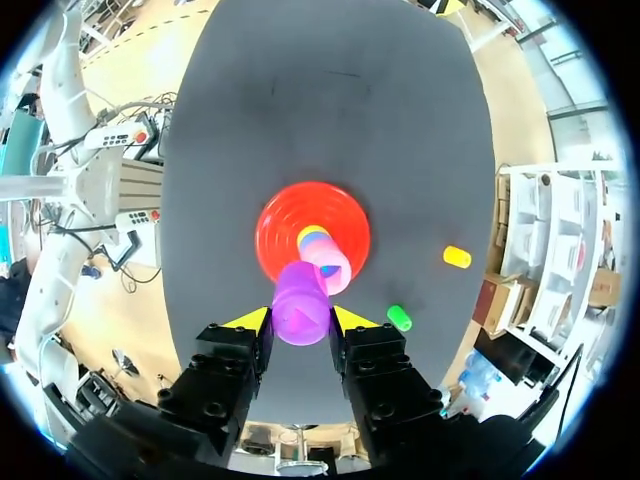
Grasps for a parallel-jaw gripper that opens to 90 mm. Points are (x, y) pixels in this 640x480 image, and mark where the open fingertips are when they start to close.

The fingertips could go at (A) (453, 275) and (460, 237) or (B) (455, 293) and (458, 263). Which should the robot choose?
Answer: A

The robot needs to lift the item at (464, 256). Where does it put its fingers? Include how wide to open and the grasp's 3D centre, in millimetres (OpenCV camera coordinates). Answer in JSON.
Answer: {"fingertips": [[451, 269], [460, 243]], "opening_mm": 50, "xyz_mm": [270, 42, 317]}

